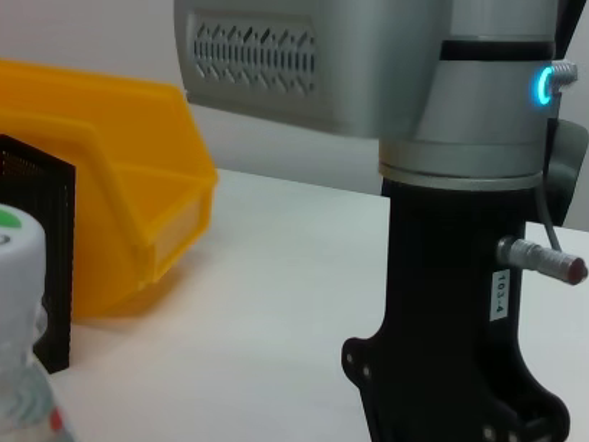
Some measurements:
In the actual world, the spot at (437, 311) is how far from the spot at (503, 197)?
4.3 centimeters
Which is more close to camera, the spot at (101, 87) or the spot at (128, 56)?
the spot at (101, 87)
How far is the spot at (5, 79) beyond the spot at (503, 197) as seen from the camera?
33.7 centimeters
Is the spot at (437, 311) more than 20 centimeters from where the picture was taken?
yes
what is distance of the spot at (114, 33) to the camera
82.9 centimeters
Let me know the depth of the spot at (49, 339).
44.3 centimeters
